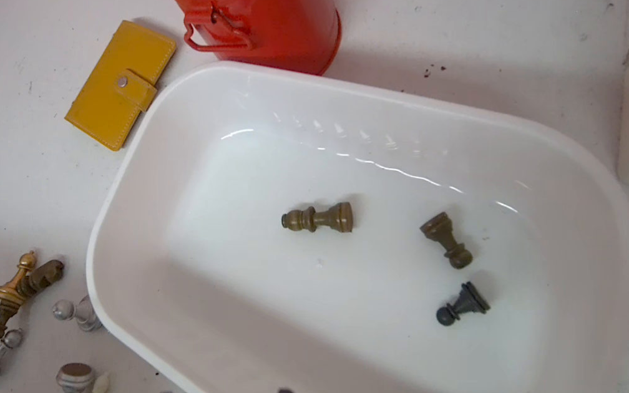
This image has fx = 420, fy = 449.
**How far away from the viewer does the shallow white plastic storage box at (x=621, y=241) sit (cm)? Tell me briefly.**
Estimated at 18.2 cm.

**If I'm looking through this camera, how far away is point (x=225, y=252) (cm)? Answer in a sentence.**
It's about 29.0 cm away.

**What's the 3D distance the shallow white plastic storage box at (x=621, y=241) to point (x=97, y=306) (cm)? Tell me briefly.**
Somewhere around 24.4 cm.

